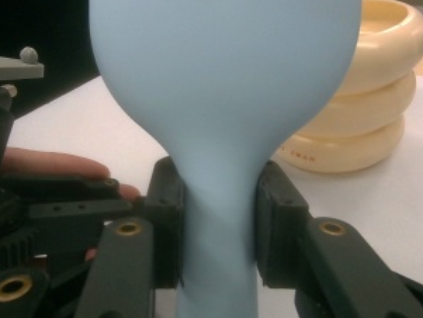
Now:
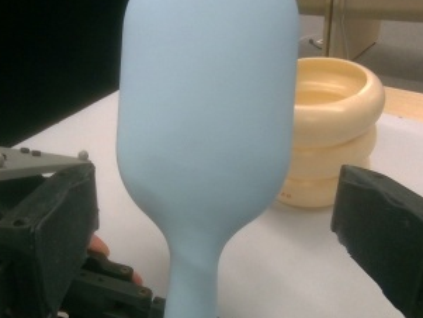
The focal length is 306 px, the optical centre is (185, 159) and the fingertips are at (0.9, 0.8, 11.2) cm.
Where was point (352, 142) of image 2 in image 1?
[389, 88]
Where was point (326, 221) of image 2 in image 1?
[357, 188]
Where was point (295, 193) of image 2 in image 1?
[319, 156]
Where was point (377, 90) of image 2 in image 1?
[422, 24]
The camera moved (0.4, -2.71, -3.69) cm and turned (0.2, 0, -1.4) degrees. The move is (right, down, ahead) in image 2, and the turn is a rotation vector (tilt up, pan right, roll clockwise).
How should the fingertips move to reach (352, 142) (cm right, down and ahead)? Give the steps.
In image 1: (389, 88)
Lens distortion: small
With the camera's turn undone = (389, 88) rotated by (-0.2, 0, 1.4) degrees = (391, 94)
Shift in y = 94 - 142 = -48 px
Pixels from centre = 94 - 159 = -65 px
Depth = (focal length * move down - pixels from centre * move ahead) / shift = (306 * (-2.71) - (-65) * (-3.69)) / (-48) = (-829.26 - 239.85) / (-48) = -1069.11 / (-48) = 22.3 cm
Right of the camera = (x - centre x) * depth / focal length = (352 - 185) * 22.3 / 306 = 12.2 cm
Down from the camera = (y - centre y) * depth / focal length = (142 - 159) * 22.3 / 306 = -1.2 cm
From the fingertips = (right, down, depth) - fingertips = (12.2, -1.2, 22.3) - (0.9, 0.8, 11.2) = (11.3, -2.0, 11.1) cm
Is that point where the fingertips would close? no
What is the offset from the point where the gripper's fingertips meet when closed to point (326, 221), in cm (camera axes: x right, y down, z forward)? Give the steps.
In image 1: (357, 188)
Lens distortion: small
With the camera's turn undone = (357, 188) rotated by (-0.2, 0, 1.4) degrees = (356, 193)
Shift in x = 356 - 326 = 30 px
Pixels from centre = 356 - 185 = 171 px
Depth = (focal length * move right - pixels from centre * move ahead) / shift = (306 * 0.4 - 171 * (-3.69)) / 30 = (122.4 - (-630.99)) / 30 = 753.39 / 30 = 25.1 cm
Right of the camera = (x - centre x) * depth / focal length = (326 - 185) * 25.1 / 306 = 11.6 cm
Down from the camera = (y - centre y) * depth / focal length = (221 - 159) * 25.1 / 306 = 5.1 cm
From the fingertips = (right, down, depth) - fingertips = (11.6, 5.1, 25.1) - (0.9, 0.8, 11.2) = (10.7, 4.3, 13.9) cm
Is that point where the fingertips would close? no
